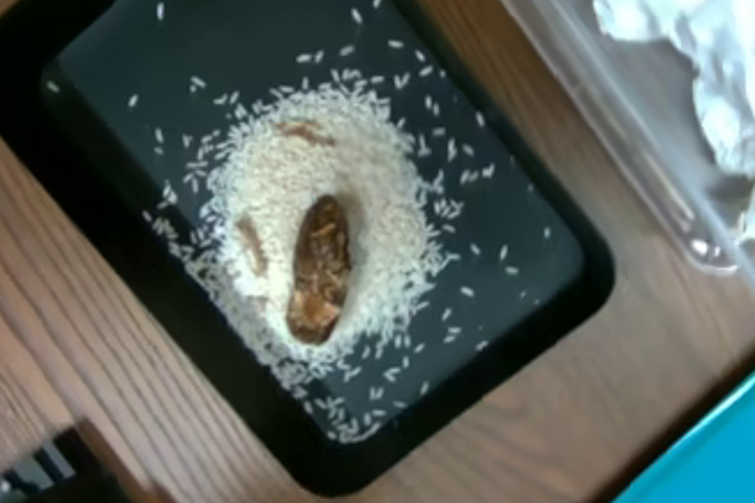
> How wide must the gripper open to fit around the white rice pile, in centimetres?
approx. 12.2 centimeters
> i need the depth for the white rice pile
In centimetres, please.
approx. 36.4 centimeters
